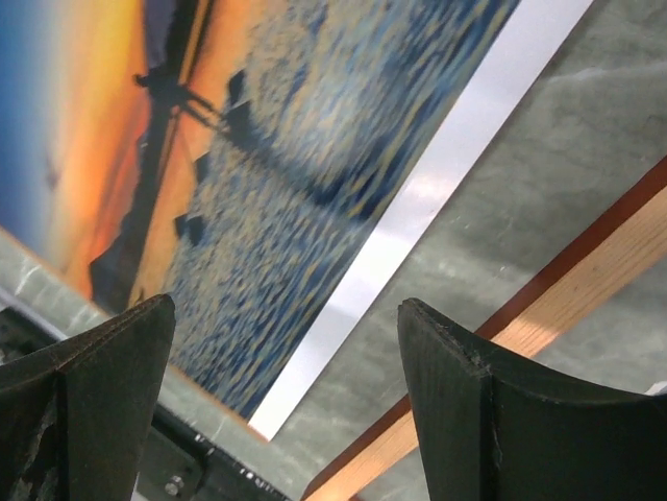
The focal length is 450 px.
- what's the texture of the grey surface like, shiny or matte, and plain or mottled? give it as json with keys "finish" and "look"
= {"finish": "shiny", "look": "mottled"}
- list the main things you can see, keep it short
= two black gripper fingers, a printed picture, a wooden strip, a grey surface
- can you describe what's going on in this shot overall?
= a pair of black gripper fingers is open above a shiny grey surface. a colourful print with an orange sky and blue rippled water lies at an angle on the left, with a pale strip along one edge. a light wooden strip with a darker reddish-brown side runs diagonally at the lower right.
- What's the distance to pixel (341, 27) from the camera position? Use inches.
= 6
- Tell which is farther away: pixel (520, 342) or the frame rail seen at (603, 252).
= pixel (520, 342)
